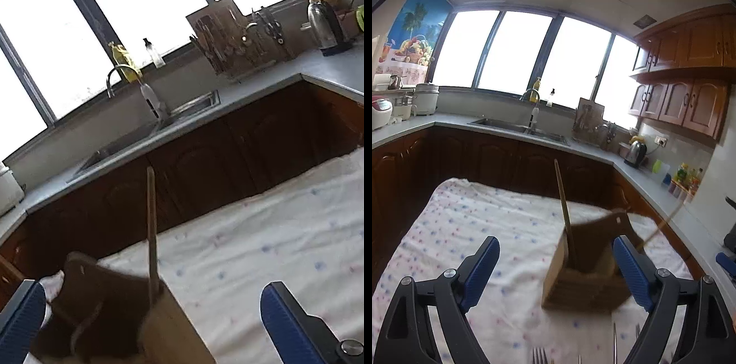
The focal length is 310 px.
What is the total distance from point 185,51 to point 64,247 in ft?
4.170

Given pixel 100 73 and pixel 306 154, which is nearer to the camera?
pixel 306 154

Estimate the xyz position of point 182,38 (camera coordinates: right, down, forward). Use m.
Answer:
(0.020, -0.870, 1.768)

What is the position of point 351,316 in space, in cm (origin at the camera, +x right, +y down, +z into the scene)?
(18.0, 13.5, 26.8)

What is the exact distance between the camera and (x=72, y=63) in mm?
1879

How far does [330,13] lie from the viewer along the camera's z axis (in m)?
1.004

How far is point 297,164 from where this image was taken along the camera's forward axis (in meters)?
1.259

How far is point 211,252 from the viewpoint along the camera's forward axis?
49.4cm

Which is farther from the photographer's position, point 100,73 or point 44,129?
point 44,129

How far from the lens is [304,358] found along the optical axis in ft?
0.244

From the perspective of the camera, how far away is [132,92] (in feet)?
5.831

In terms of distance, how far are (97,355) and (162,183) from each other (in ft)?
3.666

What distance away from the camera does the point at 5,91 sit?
196.3 cm

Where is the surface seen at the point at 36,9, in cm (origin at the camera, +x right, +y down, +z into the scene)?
(-95.1, -119.4, 172.5)

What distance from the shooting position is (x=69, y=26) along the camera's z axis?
1777 millimetres

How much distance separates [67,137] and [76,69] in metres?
0.463

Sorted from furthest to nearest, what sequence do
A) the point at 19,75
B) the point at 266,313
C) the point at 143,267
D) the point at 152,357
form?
the point at 19,75
the point at 143,267
the point at 152,357
the point at 266,313

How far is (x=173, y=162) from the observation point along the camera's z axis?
1302 mm

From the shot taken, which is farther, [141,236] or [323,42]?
[141,236]

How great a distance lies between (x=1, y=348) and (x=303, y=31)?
1727 millimetres

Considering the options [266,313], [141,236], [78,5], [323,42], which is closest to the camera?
[266,313]

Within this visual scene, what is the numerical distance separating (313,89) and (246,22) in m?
0.597

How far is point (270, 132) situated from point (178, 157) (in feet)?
1.279
